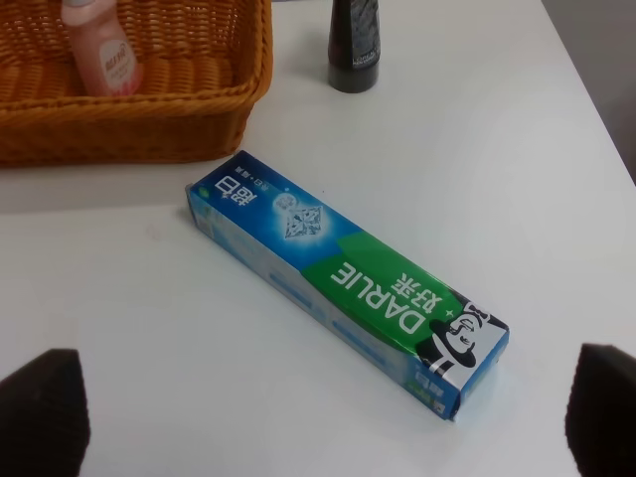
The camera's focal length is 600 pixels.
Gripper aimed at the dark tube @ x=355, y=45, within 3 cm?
No.
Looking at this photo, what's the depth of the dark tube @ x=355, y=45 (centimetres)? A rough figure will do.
51 cm.
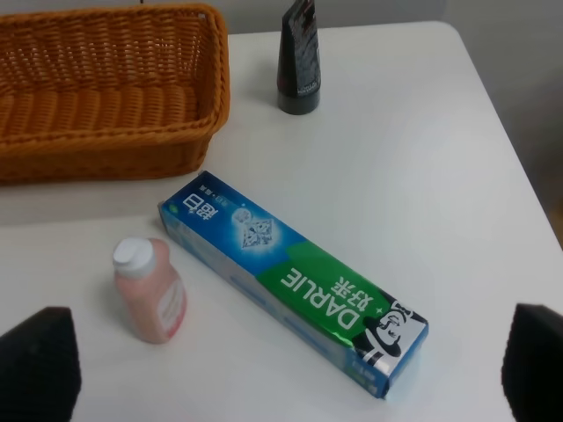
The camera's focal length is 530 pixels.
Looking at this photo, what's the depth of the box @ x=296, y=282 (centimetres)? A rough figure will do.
41 cm.
